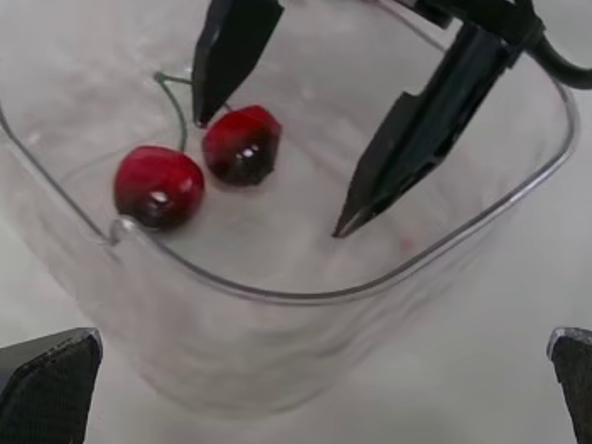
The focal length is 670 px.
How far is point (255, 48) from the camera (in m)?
0.24
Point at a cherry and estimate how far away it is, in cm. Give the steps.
Pixel: (157, 181)
Endpoints: (115, 174), (200, 202)
Apparent size = √((200 − 115)² + (202 − 174)²) = 89 px
Real size ≈ 3.0 cm
Distance from the camera = focal length × real size / apparent size = 670 × 3.0 / 89 = 22.6 cm
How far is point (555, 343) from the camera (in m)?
0.10
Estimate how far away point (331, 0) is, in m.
0.33
